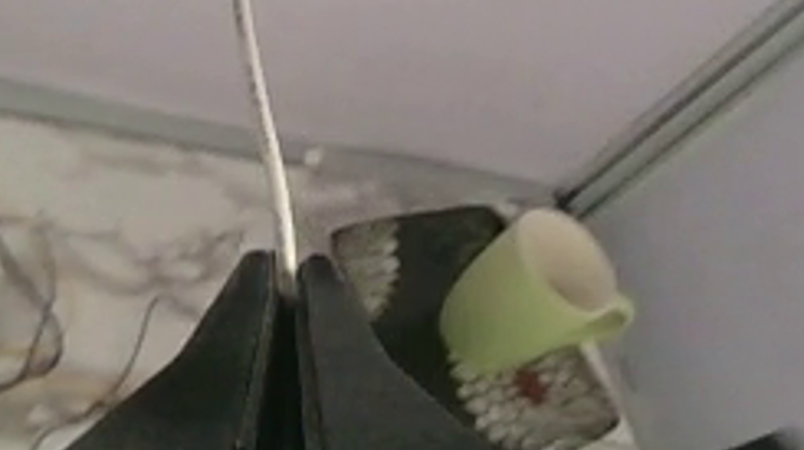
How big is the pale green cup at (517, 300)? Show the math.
Physical size ≈ 12.3 cm
Opposite edges: (443, 337), (605, 257)
Size in the image = sqrt((605 - 443)^2 + (337 - 257)^2) = 181 px
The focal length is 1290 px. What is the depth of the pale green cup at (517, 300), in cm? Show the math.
Distance from the camera = focal length * physical size / size in the image = 1290 * 12.3 / 181 = 87.7 cm
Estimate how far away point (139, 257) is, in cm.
79.8
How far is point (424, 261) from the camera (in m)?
0.925
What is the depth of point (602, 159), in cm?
111.4
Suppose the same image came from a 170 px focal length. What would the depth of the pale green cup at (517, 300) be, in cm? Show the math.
Distance from the camera = focal length * physical size / size in the image = 170 * 12.3 / 181 = 11.6 cm
